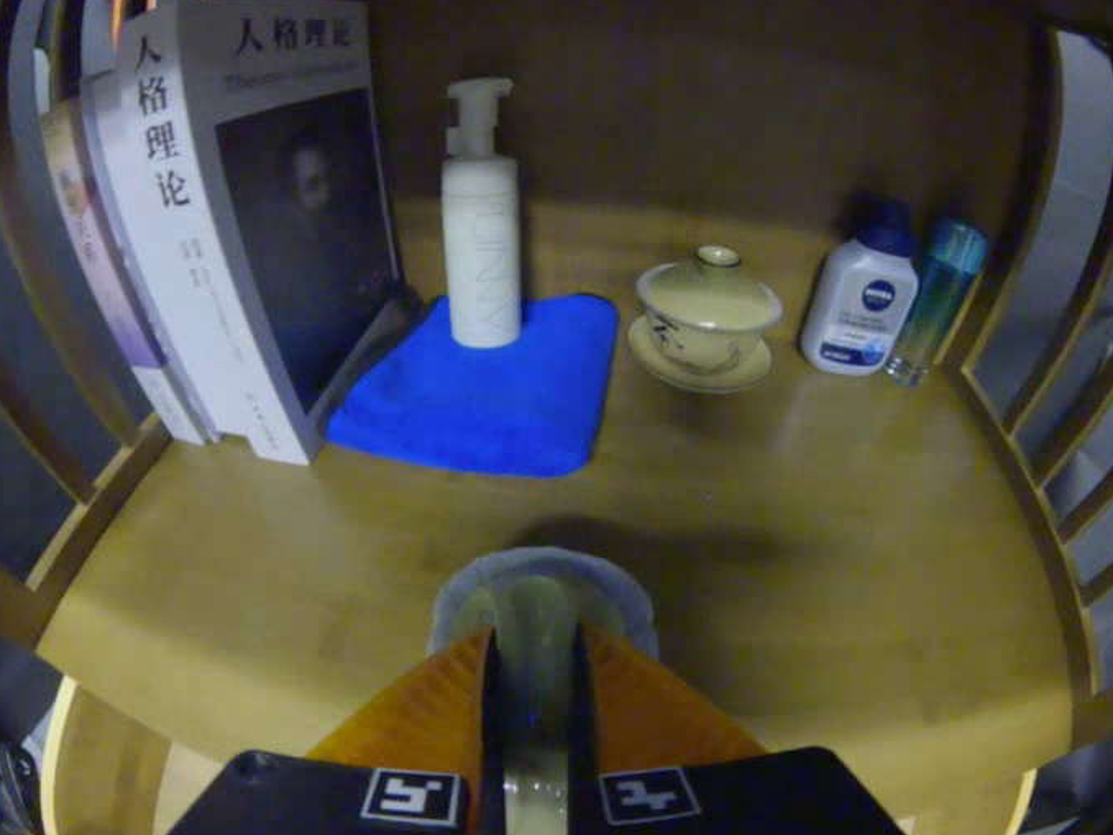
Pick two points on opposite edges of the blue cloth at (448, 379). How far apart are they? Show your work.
Physical size: about 12.9 cm
Edges: (364, 375), (605, 388)
Apparent size = sqrt((605 - 364)^2 + (388 - 375)^2) = 241 px
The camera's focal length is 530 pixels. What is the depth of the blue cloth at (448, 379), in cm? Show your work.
Depth = focal length * physical size / apparent size = 530 * 12.9 / 241 = 28.4 cm
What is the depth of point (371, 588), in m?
0.203
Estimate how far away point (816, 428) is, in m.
0.279
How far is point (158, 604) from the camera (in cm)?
18.4
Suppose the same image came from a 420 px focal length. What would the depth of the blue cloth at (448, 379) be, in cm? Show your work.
Depth = focal length * physical size / apparent size = 420 * 12.9 / 241 = 22.5 cm
